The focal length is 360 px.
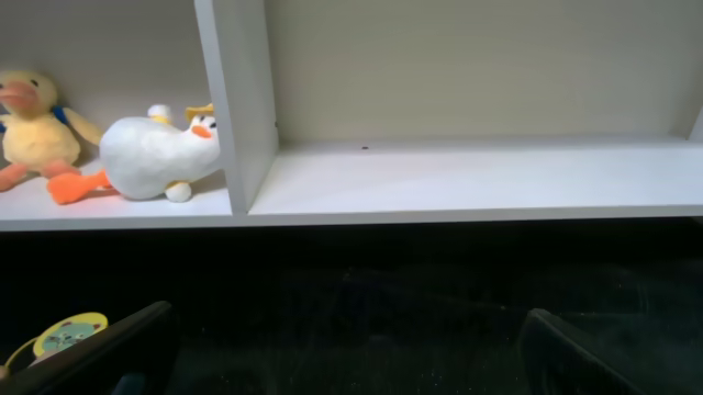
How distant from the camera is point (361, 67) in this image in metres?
0.437

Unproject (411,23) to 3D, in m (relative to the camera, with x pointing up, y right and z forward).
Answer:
(0.206, 0.072, 0.415)

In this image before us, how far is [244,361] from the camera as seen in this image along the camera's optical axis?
28.2 centimetres

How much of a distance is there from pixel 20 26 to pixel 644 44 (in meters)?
0.719

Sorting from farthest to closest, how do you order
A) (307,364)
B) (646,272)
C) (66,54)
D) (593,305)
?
(66,54)
(646,272)
(593,305)
(307,364)

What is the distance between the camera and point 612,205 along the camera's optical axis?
1.053 ft

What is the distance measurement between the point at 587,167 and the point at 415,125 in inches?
7.96

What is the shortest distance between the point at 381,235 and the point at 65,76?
0.414m

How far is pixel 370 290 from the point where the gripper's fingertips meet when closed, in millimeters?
254

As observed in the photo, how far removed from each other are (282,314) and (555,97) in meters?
0.423

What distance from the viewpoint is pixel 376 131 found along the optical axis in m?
0.477

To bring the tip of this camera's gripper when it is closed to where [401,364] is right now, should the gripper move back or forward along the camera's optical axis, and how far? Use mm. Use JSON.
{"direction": "forward", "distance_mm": 177}

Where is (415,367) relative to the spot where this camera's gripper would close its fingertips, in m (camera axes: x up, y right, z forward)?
(-0.097, 0.050, 0.174)

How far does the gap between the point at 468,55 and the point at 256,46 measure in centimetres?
24.9

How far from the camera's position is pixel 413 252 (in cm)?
39.2

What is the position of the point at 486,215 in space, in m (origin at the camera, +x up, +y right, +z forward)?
(-0.013, 0.121, 0.320)

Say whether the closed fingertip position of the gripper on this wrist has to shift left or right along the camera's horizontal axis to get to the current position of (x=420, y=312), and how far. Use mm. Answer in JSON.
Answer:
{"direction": "right", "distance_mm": 63}

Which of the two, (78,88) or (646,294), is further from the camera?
(78,88)

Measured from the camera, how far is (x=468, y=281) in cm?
35.2

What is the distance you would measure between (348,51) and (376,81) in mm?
49

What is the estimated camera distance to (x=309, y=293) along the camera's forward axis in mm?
345

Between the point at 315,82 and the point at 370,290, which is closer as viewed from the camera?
the point at 370,290

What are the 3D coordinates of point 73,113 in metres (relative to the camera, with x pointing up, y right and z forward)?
(0.103, -0.324, 0.418)

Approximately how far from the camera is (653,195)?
1.104 feet

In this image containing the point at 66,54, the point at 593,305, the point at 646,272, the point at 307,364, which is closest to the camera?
the point at 307,364

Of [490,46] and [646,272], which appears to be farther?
[490,46]

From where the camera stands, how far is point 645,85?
454 millimetres
